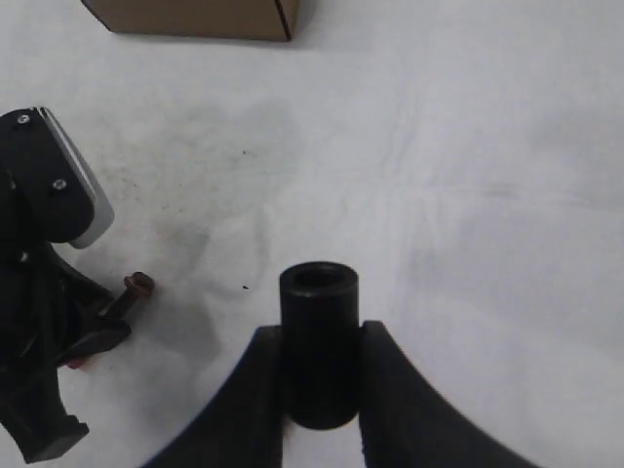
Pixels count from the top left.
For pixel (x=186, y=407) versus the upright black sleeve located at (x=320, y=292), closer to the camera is the upright black sleeve located at (x=320, y=292).
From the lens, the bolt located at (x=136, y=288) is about 30.5 cm away.
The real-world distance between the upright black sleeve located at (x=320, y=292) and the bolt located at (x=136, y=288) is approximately 23.7 cm.
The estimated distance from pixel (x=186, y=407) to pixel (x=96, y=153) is 19.0 cm.
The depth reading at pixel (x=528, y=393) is 27.0 cm.
